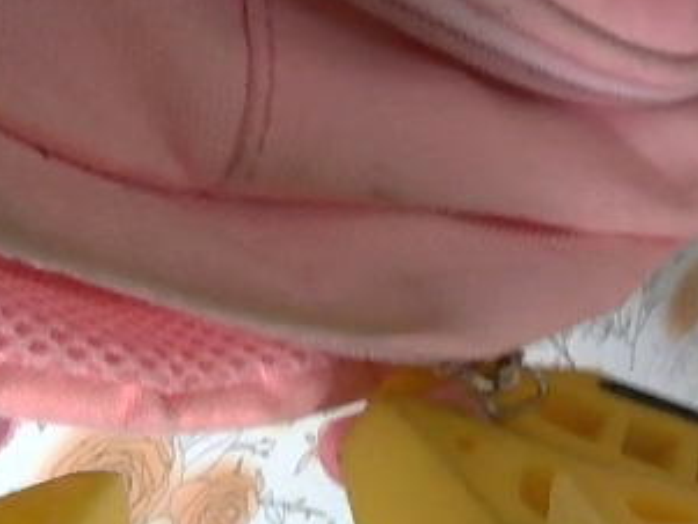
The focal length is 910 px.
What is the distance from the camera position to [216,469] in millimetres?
263

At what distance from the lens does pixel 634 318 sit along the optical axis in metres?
0.396

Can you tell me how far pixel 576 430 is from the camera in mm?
144

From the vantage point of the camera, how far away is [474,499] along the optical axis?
11.9cm

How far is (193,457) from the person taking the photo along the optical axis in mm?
255

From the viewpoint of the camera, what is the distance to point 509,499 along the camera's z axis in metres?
0.120

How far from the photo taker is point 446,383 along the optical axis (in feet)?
0.460

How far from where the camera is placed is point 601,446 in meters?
0.136

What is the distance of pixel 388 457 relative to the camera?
0.133 metres
